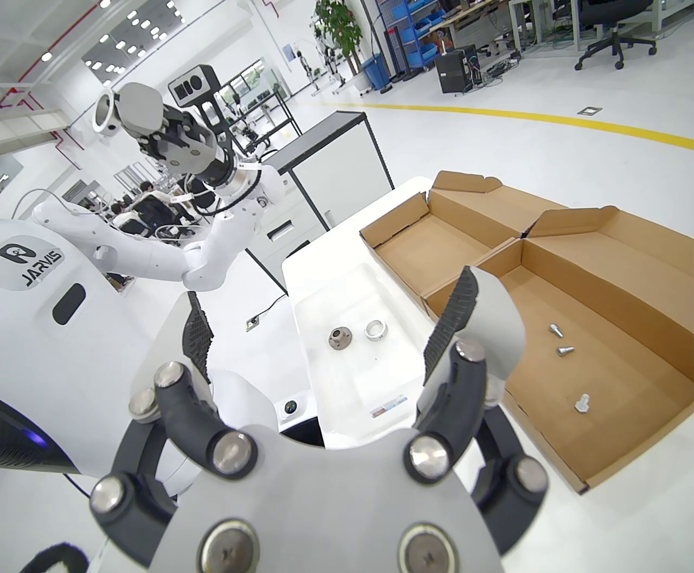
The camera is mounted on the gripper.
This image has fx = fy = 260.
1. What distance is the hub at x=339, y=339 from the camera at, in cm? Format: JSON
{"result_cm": 58}
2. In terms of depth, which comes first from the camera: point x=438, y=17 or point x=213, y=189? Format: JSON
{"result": "point x=213, y=189"}
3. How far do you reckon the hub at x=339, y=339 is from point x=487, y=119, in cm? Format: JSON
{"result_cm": 298}
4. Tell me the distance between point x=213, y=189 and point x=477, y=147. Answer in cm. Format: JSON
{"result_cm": 253}
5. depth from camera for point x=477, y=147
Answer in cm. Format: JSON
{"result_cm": 221}
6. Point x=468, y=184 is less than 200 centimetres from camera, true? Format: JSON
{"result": true}
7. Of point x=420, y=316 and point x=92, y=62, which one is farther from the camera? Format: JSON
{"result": "point x=92, y=62"}
